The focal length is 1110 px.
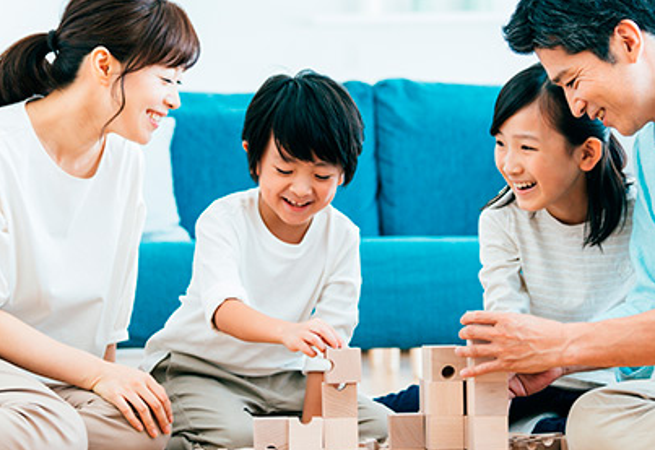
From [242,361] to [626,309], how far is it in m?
0.72

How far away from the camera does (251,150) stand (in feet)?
7.04

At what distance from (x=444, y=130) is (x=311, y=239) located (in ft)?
5.65

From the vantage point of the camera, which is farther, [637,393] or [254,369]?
[254,369]

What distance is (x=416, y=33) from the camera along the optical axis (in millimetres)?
5533

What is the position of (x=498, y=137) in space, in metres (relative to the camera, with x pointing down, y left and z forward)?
(-0.16, -0.32, 2.05)

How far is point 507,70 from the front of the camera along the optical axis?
216 inches

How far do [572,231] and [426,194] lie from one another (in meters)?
1.63

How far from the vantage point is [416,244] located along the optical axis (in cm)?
300

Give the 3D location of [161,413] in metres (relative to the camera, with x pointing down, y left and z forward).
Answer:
(0.31, 0.27, 1.81)

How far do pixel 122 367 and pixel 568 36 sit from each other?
0.90 meters

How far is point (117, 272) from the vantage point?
2072mm

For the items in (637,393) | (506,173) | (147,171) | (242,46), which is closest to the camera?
(637,393)

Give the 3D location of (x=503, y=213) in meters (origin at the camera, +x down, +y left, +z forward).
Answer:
(-0.02, -0.33, 2.10)

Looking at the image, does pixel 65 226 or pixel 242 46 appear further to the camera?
pixel 242 46

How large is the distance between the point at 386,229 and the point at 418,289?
748mm

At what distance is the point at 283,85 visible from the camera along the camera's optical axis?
6.90 ft

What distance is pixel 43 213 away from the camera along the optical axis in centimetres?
195

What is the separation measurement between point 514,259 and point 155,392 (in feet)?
2.35

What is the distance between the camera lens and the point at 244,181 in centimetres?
352

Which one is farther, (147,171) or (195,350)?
(147,171)

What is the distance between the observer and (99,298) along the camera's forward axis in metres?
2.00

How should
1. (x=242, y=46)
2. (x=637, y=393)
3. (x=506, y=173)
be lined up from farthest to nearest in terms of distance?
(x=242, y=46)
(x=506, y=173)
(x=637, y=393)
